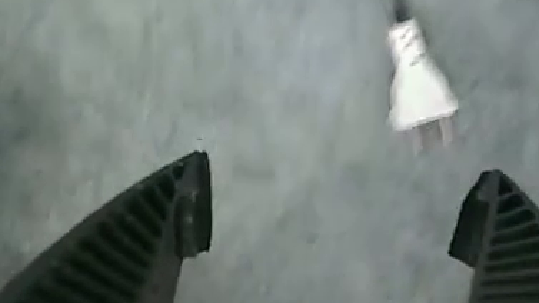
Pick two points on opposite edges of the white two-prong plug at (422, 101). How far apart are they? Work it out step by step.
Actual size ≈ 4.5 cm
Opposite edges: (421, 33), (423, 142)
Apparent size = √((423 − 421)² + (142 − 33)²) = 109 px
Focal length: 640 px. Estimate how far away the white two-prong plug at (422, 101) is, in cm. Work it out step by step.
Distance = focal length × actual size ÷ apparent size = 640 × 4.5 ÷ 109 = 26.4 cm
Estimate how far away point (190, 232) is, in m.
0.115
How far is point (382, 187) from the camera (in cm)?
26.4
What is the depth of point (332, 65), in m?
0.252
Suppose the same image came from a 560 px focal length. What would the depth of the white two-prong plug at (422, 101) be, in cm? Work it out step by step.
Distance = focal length × actual size ÷ apparent size = 560 × 4.5 ÷ 109 = 23.1 cm
